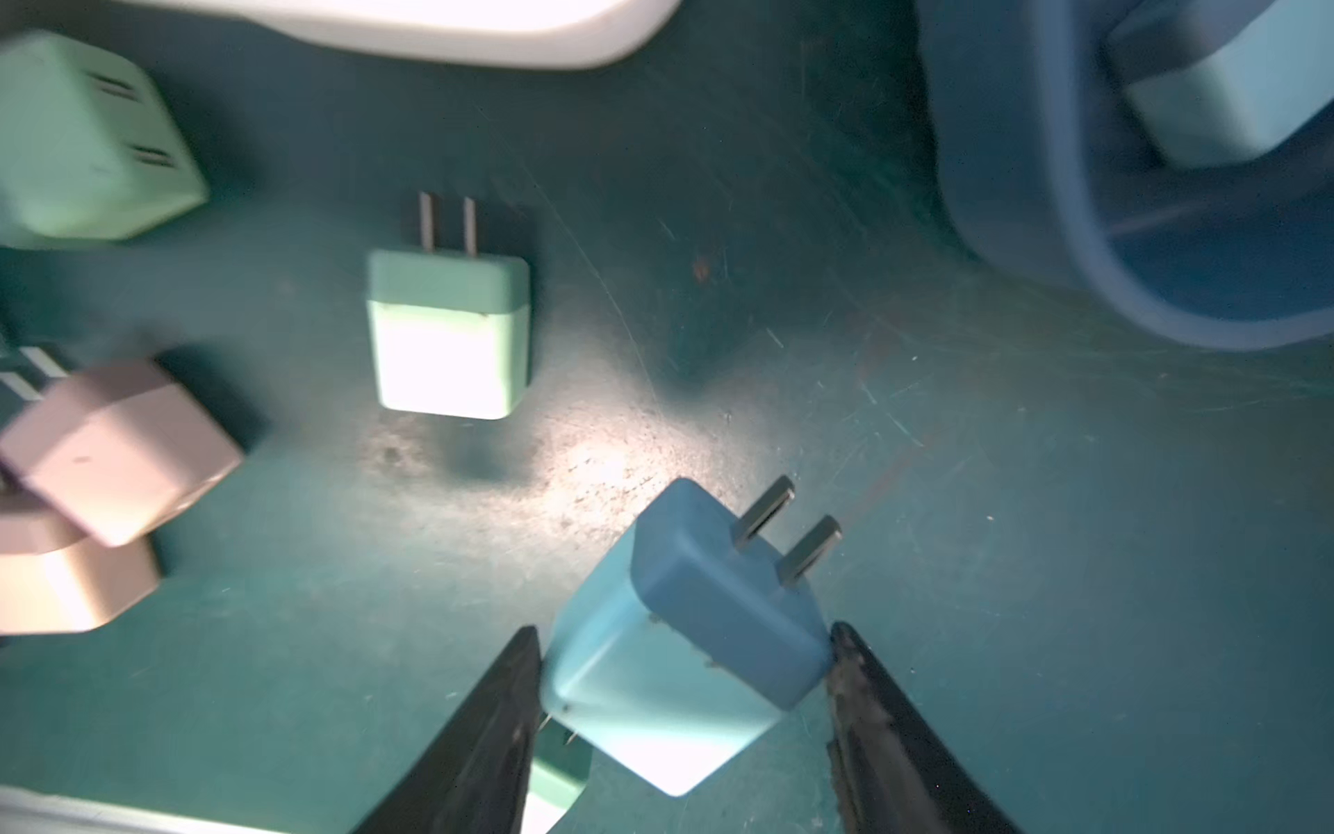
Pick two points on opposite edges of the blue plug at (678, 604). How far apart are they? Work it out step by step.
True size ≈ 4.3 cm
Edge pixels: (612, 547), (796, 705)
Size in pixels = √((796 − 612)² + (705 − 547)²) = 243 px
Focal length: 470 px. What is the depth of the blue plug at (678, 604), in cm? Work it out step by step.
Depth = focal length × true size ÷ size in pixels = 470 × 4.3 ÷ 243 = 8.3 cm
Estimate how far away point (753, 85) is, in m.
0.15
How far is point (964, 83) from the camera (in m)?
0.12
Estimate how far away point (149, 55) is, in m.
0.14
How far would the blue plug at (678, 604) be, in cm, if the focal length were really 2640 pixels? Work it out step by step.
Depth = focal length × true size ÷ size in pixels = 2640 × 4.3 ÷ 243 = 46.7 cm
